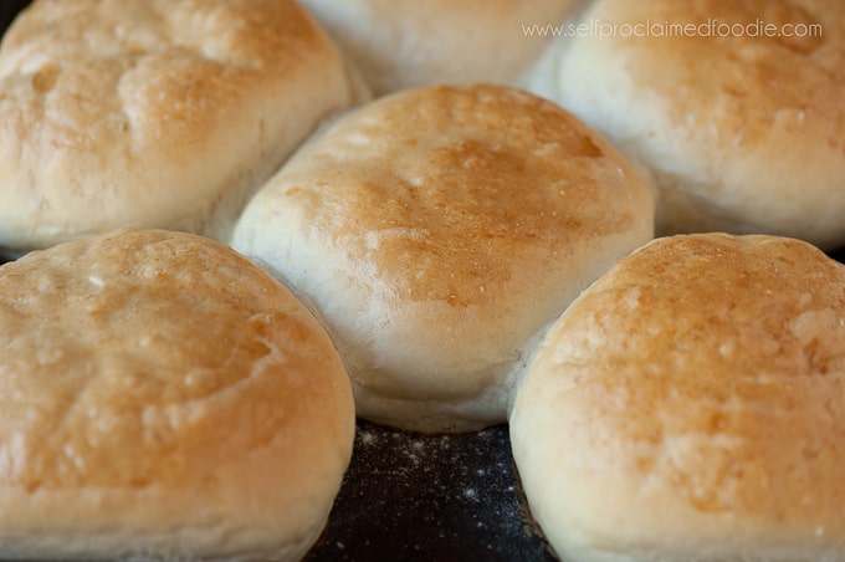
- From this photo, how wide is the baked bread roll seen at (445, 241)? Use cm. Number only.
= 7.3
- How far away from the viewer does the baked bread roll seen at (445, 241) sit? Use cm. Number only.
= 28.3
